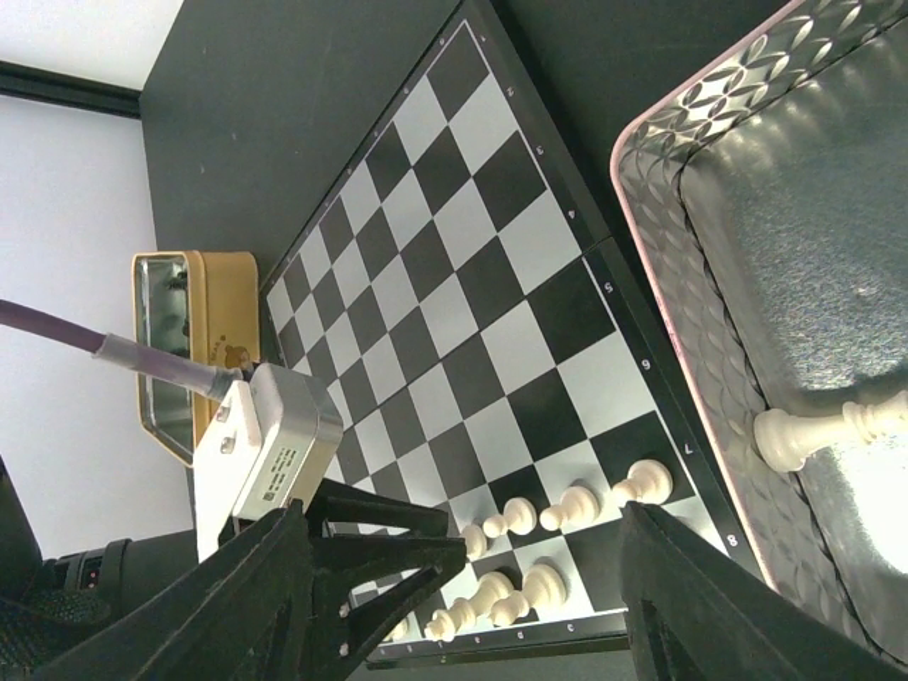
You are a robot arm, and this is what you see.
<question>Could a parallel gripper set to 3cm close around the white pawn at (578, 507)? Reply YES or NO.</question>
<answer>YES</answer>
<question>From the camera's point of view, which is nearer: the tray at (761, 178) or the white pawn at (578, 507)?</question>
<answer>the tray</answer>
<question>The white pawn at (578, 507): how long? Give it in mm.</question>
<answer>21mm</answer>
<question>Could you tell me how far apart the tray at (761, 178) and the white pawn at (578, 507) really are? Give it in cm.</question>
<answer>13.4cm</answer>
